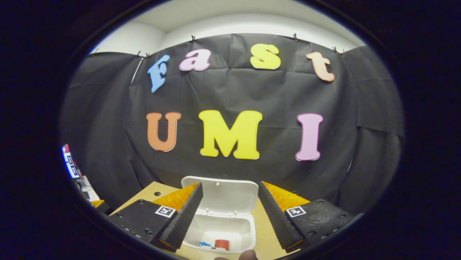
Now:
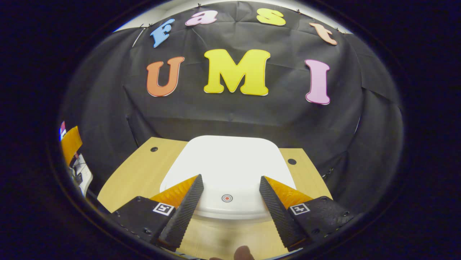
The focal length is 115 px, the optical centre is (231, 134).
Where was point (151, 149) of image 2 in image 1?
[154, 193]
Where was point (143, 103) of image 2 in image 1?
[145, 151]
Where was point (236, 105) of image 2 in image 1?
[230, 167]
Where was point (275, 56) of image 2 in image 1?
[267, 115]
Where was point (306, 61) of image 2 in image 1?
[298, 117]
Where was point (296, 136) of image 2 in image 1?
[287, 187]
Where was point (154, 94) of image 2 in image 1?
[155, 147]
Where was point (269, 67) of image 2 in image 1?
[261, 130]
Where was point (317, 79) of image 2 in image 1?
[308, 135]
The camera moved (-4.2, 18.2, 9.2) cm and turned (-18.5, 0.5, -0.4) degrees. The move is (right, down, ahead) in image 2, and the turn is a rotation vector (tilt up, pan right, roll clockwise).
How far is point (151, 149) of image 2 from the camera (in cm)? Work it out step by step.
In image 1: (154, 193)
Lens distortion: too large to triangulate
Estimated depth ≈ 61.0 cm
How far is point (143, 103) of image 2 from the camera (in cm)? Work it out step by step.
In image 1: (145, 151)
Lens distortion: too large to triangulate
Estimated depth ≈ 63.6 cm
